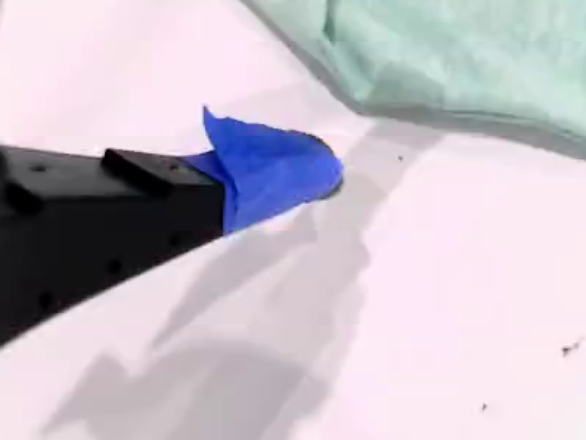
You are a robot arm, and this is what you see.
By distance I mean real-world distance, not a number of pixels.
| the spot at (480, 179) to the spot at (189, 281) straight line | 3.2 inches |
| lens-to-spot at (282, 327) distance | 6.1 inches |
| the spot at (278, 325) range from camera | 6.2 inches |
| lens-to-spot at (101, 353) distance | 6.8 inches |
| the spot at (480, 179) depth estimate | 6.0 inches |
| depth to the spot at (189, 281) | 6.9 inches |
